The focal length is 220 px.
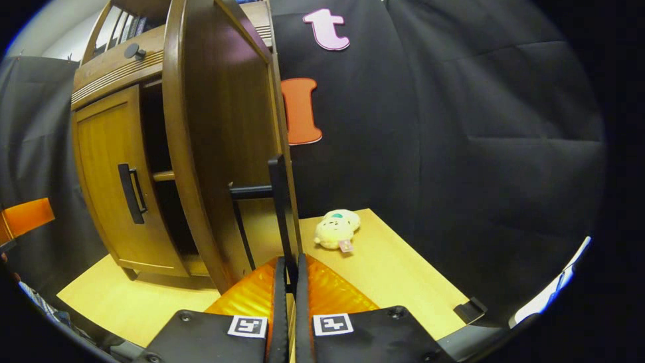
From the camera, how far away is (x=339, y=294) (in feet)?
0.292

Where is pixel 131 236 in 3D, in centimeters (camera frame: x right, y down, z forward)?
(-47.4, 17.8, 35.5)

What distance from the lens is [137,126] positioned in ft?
0.951

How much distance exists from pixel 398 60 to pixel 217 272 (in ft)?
3.818

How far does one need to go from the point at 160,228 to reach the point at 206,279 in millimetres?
284

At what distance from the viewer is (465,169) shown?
75.7 cm

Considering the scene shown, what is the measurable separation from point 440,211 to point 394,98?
0.657m

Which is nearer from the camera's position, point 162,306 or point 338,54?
point 162,306

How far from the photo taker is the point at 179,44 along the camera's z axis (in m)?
0.072

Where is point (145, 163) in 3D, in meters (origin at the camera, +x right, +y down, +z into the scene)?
(-0.360, -0.035, 0.316)

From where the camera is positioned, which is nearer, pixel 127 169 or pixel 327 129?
pixel 127 169

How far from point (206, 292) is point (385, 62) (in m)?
1.292

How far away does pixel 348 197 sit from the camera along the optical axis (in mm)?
1064

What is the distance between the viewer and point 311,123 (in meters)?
0.934

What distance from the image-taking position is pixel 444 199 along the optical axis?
883 millimetres

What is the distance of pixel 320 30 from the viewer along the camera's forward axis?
78.2 centimetres

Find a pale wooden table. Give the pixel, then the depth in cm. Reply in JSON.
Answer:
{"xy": [392, 274], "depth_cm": 53.6}
